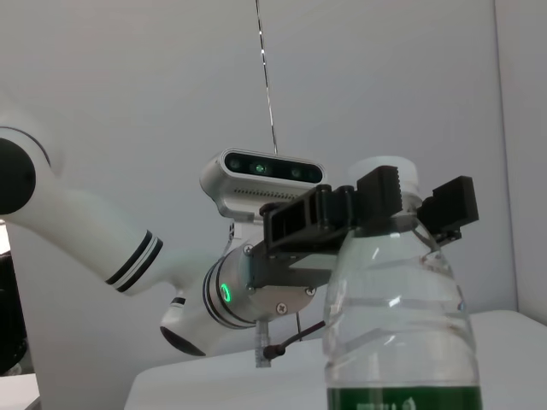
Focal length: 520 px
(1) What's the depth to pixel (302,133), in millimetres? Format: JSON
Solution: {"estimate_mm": 817}
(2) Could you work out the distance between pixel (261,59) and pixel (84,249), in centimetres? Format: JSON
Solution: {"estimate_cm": 47.2}
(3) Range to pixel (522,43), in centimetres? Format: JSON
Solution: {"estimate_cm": 76.6}
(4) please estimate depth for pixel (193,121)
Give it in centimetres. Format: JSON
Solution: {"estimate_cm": 79.0}
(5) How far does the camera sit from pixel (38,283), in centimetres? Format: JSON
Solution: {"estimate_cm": 77.5}
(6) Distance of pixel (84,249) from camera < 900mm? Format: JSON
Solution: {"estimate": true}
